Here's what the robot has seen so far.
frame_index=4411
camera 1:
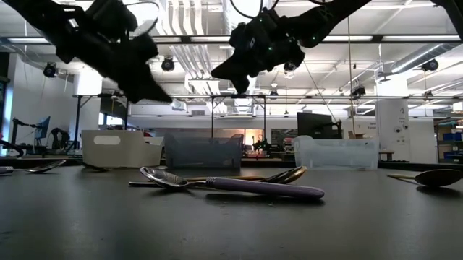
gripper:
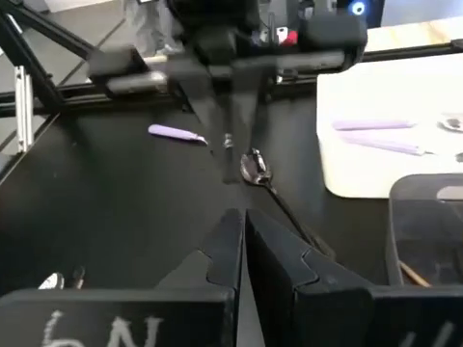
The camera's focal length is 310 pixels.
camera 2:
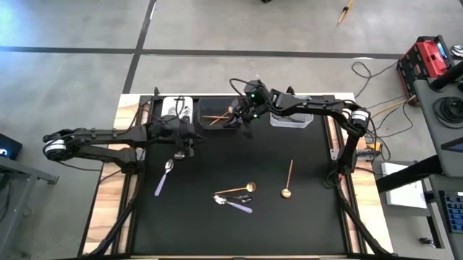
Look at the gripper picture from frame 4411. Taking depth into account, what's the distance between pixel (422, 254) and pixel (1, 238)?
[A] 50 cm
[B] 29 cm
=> [A] 50 cm
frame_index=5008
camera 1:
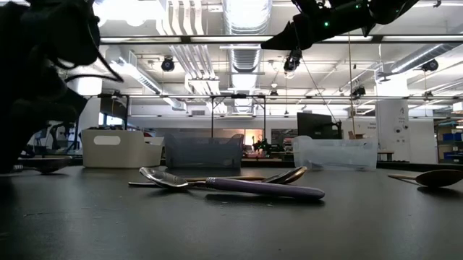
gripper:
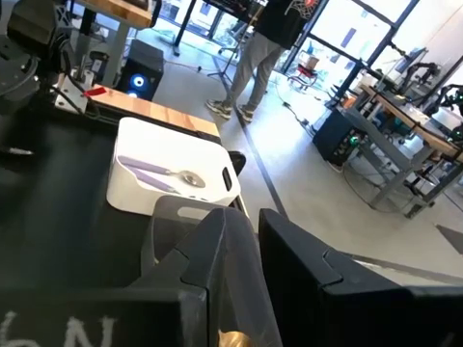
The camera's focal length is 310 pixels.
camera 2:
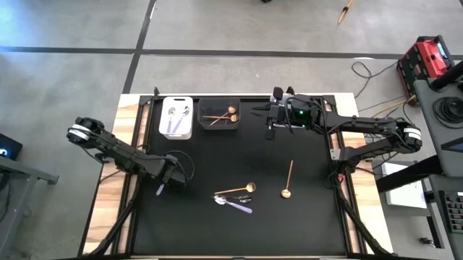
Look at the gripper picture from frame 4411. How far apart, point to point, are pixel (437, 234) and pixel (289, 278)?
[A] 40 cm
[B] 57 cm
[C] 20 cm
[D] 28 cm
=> [D] 28 cm
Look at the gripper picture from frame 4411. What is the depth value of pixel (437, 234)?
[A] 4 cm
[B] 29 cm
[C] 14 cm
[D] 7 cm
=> [B] 29 cm
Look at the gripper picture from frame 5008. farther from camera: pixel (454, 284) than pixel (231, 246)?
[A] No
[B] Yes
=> [B] Yes
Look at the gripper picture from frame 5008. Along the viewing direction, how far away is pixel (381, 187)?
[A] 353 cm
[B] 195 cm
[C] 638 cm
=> [A] 353 cm
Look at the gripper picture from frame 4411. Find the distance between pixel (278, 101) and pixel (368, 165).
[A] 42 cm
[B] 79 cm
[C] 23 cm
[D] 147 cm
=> [C] 23 cm
